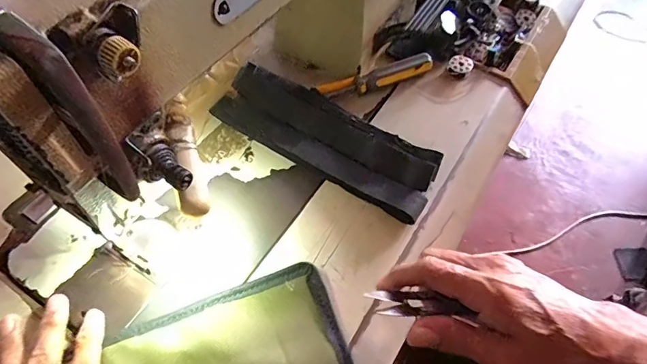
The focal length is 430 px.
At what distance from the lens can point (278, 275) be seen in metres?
0.33

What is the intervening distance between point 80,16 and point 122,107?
47 millimetres

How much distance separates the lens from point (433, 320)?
0.879 feet

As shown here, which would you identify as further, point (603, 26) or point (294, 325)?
point (603, 26)

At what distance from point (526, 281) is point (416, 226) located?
0.363 feet

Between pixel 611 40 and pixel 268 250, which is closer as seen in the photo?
pixel 268 250

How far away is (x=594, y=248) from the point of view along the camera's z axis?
47.07 inches

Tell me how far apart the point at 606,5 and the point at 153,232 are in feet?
6.40

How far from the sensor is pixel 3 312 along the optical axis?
32.3 cm

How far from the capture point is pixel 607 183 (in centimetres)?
133.1

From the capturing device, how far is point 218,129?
0.42 meters

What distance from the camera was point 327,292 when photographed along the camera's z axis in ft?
1.09

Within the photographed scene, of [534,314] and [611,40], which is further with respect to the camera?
[611,40]

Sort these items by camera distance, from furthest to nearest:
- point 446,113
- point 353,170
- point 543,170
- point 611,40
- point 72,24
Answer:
1. point 611,40
2. point 543,170
3. point 446,113
4. point 353,170
5. point 72,24

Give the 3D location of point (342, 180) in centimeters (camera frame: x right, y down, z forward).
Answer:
(1.7, -0.2, 38.2)

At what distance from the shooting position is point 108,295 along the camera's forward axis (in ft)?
1.08

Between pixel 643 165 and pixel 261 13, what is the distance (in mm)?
1447

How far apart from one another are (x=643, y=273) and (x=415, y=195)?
1129 mm

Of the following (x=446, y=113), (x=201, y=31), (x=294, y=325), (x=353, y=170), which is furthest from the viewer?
(x=446, y=113)

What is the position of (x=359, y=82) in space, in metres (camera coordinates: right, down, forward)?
(0.037, -0.101, 0.440)

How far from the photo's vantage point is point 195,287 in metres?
0.34

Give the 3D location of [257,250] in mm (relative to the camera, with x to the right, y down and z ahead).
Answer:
(-54, 57, 356)

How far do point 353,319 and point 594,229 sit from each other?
1.18m
